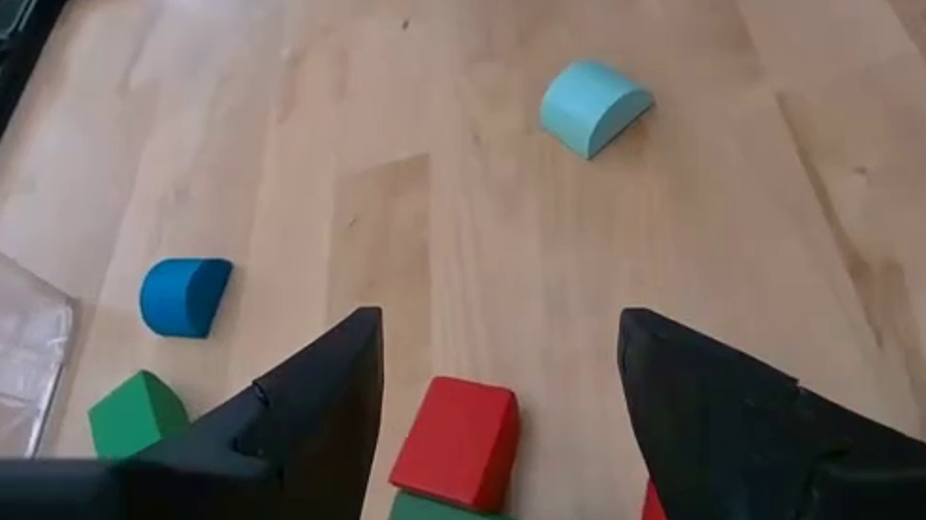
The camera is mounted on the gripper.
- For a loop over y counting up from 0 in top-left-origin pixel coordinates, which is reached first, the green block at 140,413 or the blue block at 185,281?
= the blue block
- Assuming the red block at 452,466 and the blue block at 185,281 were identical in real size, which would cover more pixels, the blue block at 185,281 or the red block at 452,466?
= the red block
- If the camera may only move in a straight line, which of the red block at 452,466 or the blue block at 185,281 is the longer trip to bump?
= the blue block
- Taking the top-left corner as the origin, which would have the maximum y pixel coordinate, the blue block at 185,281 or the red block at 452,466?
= the red block
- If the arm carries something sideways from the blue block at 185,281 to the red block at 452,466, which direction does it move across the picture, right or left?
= right
